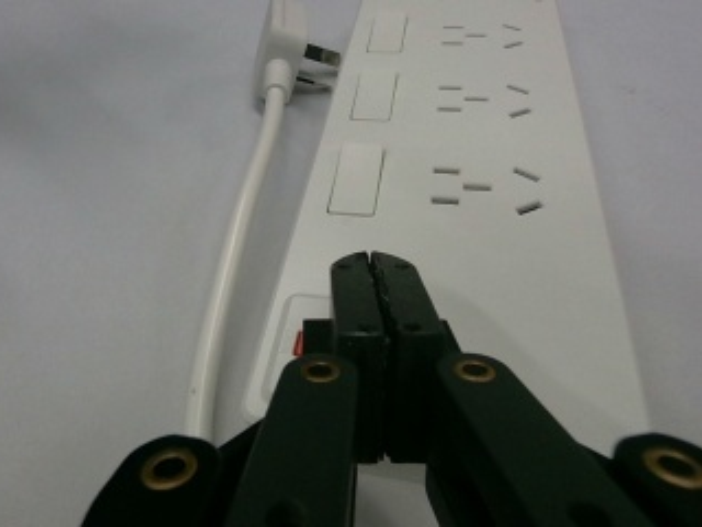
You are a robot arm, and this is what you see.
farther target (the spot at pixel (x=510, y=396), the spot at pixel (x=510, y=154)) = The spot at pixel (x=510, y=154)
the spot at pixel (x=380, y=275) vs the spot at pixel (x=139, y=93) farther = The spot at pixel (x=139, y=93)
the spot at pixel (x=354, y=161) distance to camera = 14.8 cm
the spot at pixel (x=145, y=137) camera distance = 20.5 cm
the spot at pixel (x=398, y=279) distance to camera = 8.9 cm
